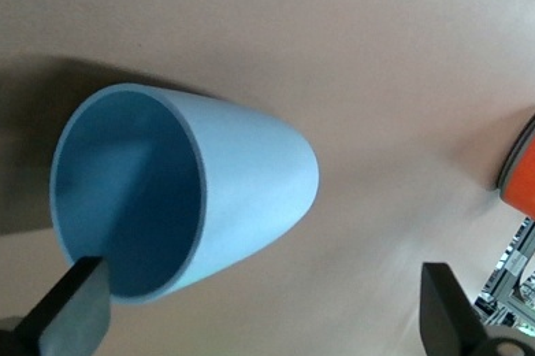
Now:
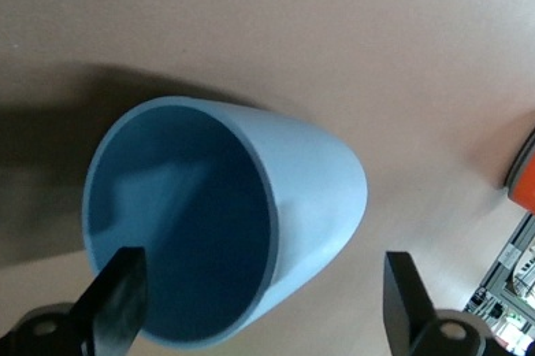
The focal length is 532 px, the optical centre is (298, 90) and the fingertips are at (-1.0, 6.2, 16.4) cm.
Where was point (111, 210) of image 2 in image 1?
[74, 187]
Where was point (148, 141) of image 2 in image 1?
[107, 124]
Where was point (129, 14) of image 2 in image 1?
[85, 11]
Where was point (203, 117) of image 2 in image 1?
[152, 102]
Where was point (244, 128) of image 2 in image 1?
[186, 113]
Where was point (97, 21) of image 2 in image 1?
[56, 17]
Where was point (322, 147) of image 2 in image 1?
[267, 134]
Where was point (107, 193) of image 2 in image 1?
[69, 172]
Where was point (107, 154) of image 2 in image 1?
[71, 136]
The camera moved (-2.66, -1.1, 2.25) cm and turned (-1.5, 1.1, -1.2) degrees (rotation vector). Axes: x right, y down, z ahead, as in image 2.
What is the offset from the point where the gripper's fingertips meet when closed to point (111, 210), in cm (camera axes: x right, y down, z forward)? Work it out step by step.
Match in image 1: (74, 187)
Lens distortion: small
Corrected for the turn = (74, 187) rotated by (1.5, -1.1, 1.2) degrees = (61, 169)
Disparity in x = 61 - 111 = -50 px
Pixels from centre = 61 - 298 = -237 px
Depth = (focal length * move right - pixels from centre * move ahead) / disparity = (532 * (-2.66) - (-237) * 2.25) / (-50) = (-1415.12 - (-533.25)) / (-50) = -881.87 / (-50) = 17.6 cm
Right of the camera = (x - centre x) * depth / focal length = (111 - 298) * 17.6 / 532 = -6.2 cm
Down from the camera = (y - centre y) * depth / focal length = (210 - 90) * 17.6 / 532 = 4.0 cm
From the fingertips = (right, down, depth) - fingertips = (-6.2, 4.0, 17.6) - (-1.0, 6.2, 16.4) = (-5.2, -2.2, 1.2) cm
Between the fingers? no
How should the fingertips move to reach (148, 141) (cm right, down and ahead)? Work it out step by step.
Match in image 1: (107, 124)
Lens distortion: small
Corrected for the turn = (107, 124) rotated by (1.5, -1.1, 1.2) degrees = (95, 106)
Disparity in x = 95 - 148 = -53 px
Pixels from centre = 95 - 298 = -203 px
Depth = (focal length * move right - pixels from centre * move ahead) / disparity = (532 * (-2.66) - (-203) * 2.25) / (-53) = (-1415.12 - (-456.75)) / (-53) = -958.37 / (-53) = 18.1 cm
Right of the camera = (x - centre x) * depth / focal length = (148 - 298) * 18.1 / 532 = -5.1 cm
Down from the camera = (y - centre y) * depth / focal length = (141 - 90) * 18.1 / 532 = 1.7 cm
From the fingertips = (right, down, depth) - fingertips = (-5.1, 1.7, 18.1) - (-1.0, 6.2, 16.4) = (-4.1, -4.5, 1.7) cm
Between the fingers? no
